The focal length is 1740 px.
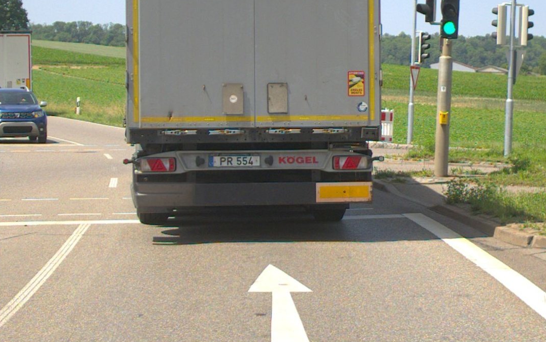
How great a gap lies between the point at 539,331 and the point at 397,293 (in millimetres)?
2154

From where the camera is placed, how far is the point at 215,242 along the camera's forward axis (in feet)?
57.6

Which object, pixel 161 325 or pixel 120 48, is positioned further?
pixel 120 48

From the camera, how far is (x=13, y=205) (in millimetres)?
23042

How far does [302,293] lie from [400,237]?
4.63 metres

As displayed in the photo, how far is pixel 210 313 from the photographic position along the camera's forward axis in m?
12.3

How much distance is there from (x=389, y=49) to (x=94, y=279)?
4288mm

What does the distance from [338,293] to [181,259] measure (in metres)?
2.99

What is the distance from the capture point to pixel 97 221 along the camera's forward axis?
2024 centimetres

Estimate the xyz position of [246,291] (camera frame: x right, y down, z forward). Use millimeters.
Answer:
(-201, 919, 13406)

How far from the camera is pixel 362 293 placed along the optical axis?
43.7ft

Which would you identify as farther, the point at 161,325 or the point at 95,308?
the point at 95,308

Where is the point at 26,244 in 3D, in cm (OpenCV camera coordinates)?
(-244, 72, 1729)

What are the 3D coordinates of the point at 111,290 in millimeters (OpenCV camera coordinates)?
(-1234, 910, 13418)

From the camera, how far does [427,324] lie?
11.8 meters

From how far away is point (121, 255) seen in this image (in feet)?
52.9

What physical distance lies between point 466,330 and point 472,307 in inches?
50.6

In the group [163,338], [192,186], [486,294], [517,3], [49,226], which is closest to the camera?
[163,338]

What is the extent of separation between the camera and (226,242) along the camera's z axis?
56.9 ft

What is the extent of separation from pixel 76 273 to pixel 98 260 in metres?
0.88

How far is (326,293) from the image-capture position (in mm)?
13287

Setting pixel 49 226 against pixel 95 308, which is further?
pixel 49 226

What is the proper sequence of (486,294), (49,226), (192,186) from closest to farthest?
(486,294), (192,186), (49,226)
